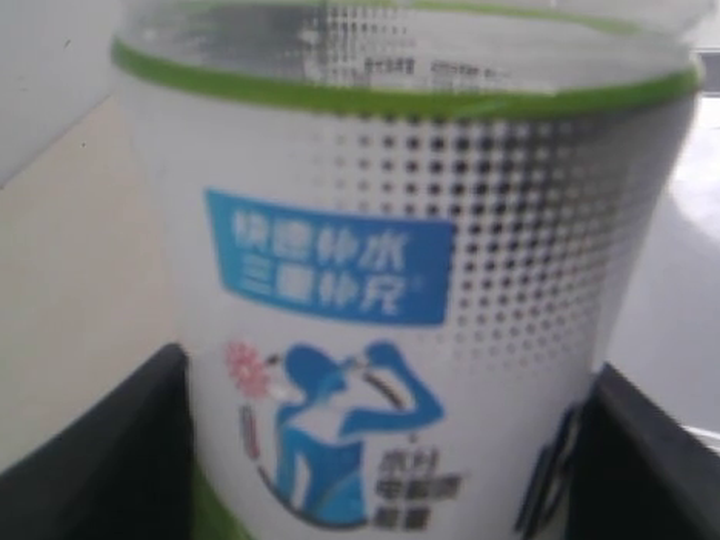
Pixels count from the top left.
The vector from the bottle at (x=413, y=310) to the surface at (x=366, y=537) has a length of 2.9 cm.
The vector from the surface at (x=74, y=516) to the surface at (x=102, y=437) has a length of 1.4 cm.
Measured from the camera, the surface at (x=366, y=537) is 8.6 cm away.
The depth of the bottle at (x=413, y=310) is 7.2 cm.
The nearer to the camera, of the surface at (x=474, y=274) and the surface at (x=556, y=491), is the surface at (x=474, y=274).
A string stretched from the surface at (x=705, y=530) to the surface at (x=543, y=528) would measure 2.9 cm.
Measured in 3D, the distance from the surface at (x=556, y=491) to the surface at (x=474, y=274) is 4.1 cm.
